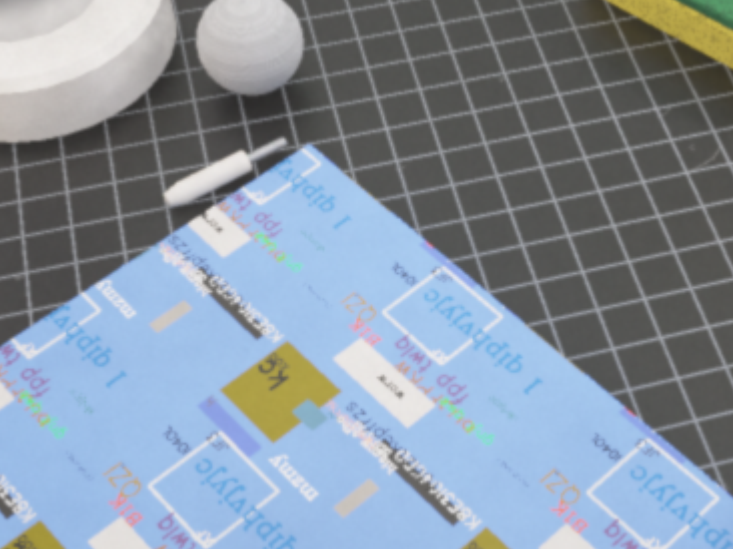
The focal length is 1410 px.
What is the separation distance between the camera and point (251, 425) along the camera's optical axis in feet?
1.511

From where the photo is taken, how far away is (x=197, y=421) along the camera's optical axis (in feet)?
1.519

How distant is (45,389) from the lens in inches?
18.72

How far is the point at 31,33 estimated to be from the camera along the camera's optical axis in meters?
0.576

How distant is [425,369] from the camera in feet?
1.537

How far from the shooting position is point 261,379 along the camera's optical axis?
471 mm

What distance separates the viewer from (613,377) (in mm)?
500

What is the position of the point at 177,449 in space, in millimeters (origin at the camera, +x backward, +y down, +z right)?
(-457, 56, -60)

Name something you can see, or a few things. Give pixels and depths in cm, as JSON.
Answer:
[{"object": "ball", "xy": [249, 41], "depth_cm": 56.7}, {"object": "plug", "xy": [219, 175], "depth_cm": 56.3}, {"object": "box", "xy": [323, 541], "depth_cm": 43.3}]

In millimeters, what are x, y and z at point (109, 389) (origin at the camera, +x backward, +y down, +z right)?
(-473, 38, -84)

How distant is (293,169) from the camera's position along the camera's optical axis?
1.730 ft
